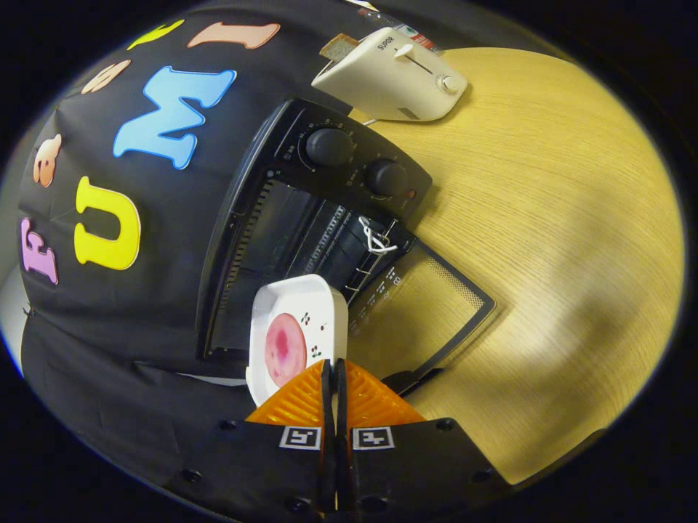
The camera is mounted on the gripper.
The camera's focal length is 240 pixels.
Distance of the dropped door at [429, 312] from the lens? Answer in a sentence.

Relative to the camera, the dropped door at [429, 312] sits at a depth of 8.5 in.

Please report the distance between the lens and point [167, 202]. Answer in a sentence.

The photo places point [167, 202] at a depth of 20.1 in.

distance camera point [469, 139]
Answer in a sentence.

The scene depth at point [469, 139] is 8.4 in.

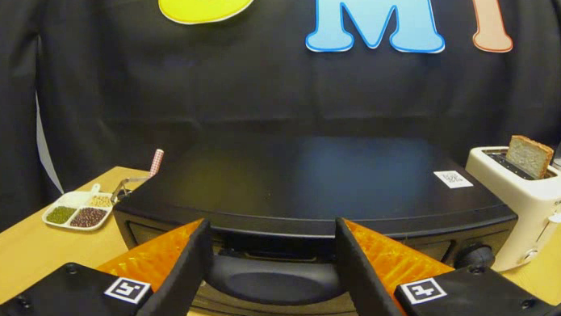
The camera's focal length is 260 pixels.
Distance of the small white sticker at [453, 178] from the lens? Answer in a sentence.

Relative to the camera, the small white sticker at [453, 178] sits at a depth of 8.3 in.

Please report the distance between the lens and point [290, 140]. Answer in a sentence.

The photo places point [290, 140] at a depth of 12.8 in.

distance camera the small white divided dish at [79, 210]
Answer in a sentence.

The scene depth at the small white divided dish at [79, 210] is 16.0 in.

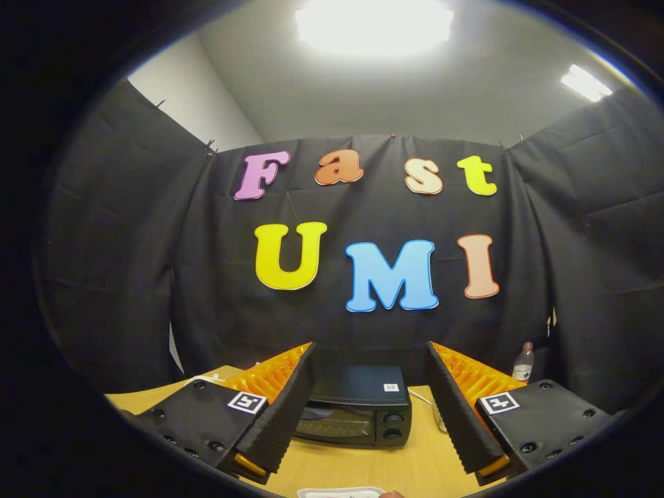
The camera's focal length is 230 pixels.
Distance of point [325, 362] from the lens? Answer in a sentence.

Relative to the camera, point [325, 362] sits at a depth of 30.5 in.

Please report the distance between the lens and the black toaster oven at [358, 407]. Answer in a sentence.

The photo places the black toaster oven at [358, 407] at a depth of 12.0 in.

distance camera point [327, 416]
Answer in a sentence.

The scene depth at point [327, 416] is 12.0 in.

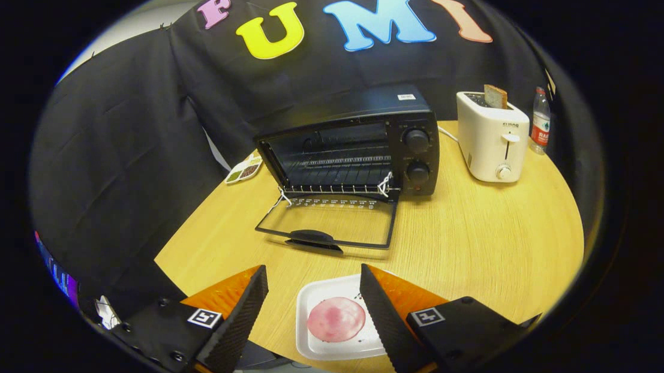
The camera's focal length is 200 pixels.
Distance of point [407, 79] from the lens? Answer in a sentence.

Relative to the camera, point [407, 79] sits at a depth of 22.5 in.

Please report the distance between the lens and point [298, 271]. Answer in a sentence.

The photo places point [298, 271] at a depth of 11.5 in.

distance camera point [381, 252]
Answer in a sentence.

The scene depth at point [381, 252] is 11.2 in.

